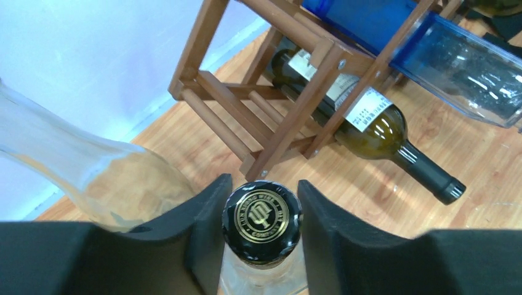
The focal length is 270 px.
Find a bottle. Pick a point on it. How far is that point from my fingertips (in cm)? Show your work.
Where the fingertips would meet: at (264, 183), depth ≈ 14.9 cm
Bottle: at (265, 224), depth ≈ 10.5 cm
Forward = object depth - fingertip depth = 10.5 - 14.9 = -4.4 cm
Right of the fingertips ≈ 0.1 cm
Down from the fingertips ≈ 1.1 cm
Distance = √(forward² + right² + down²) = √((-4.4)² + 0.1² + 1.1²) = 4.5 cm
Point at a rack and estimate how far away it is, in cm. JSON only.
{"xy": [196, 87], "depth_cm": 26.0}
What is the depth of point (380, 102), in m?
0.294
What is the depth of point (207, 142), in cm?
41.8
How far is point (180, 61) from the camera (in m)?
0.248
